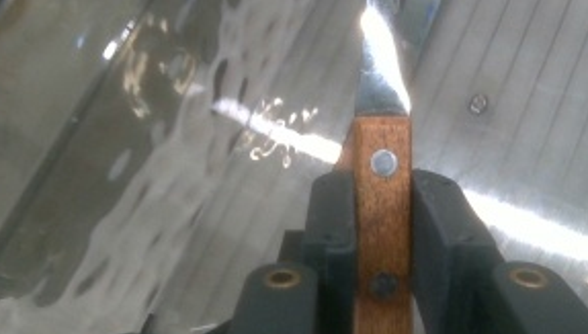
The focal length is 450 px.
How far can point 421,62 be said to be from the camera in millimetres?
161

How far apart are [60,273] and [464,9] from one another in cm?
15.5

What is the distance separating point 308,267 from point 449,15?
0.432ft

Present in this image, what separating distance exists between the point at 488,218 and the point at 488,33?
0.225ft

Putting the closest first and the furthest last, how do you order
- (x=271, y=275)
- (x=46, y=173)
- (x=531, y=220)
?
(x=271, y=275) → (x=46, y=173) → (x=531, y=220)

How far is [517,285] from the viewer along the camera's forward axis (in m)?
0.063

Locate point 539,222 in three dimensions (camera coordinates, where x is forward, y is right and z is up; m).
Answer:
(0.140, 0.082, -0.018)

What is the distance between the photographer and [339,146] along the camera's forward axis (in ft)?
0.530

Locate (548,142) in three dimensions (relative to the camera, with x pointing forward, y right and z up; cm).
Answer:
(14.5, 8.8, 0.9)

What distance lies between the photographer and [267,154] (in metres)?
0.166

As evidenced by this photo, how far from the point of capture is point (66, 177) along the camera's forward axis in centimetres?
9.9

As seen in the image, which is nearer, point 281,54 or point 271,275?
point 271,275

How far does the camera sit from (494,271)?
0.066 metres

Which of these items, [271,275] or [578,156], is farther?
[578,156]

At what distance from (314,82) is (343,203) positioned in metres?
0.096

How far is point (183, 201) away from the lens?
15.0 centimetres

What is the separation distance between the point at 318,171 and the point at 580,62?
0.102 meters

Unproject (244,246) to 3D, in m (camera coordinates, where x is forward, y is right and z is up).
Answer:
(0.159, -0.017, -0.028)

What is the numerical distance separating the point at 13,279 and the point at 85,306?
0.030 meters

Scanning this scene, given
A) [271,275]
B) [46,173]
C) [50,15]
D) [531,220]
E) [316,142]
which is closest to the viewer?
[271,275]

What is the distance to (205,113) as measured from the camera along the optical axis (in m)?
0.140

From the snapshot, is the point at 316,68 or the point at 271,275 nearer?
the point at 271,275

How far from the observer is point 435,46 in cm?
16.2
